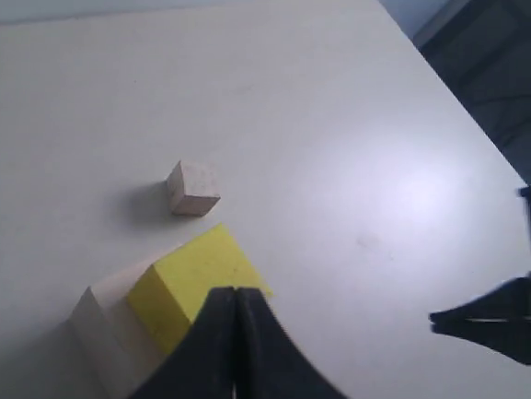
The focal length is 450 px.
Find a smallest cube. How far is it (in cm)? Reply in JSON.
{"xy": [192, 189], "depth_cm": 42.5}
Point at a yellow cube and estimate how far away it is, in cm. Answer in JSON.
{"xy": [195, 281], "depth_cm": 27.2}
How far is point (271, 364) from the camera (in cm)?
8.0
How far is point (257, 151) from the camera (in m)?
0.542
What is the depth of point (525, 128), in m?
1.953
